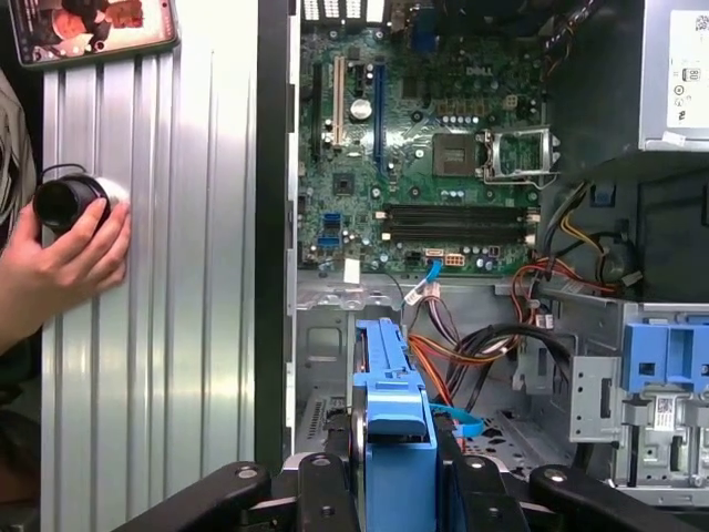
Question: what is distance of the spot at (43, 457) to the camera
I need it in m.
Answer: Approximately 0.463 m

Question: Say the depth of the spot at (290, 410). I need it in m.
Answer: Approximately 0.296 m

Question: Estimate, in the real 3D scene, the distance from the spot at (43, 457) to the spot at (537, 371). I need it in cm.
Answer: Approximately 51.6 cm

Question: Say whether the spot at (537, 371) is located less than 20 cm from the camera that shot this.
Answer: No

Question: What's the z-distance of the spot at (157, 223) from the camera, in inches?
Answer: Approximately 18.0 in

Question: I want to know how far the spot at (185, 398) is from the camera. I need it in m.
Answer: Approximately 0.462 m

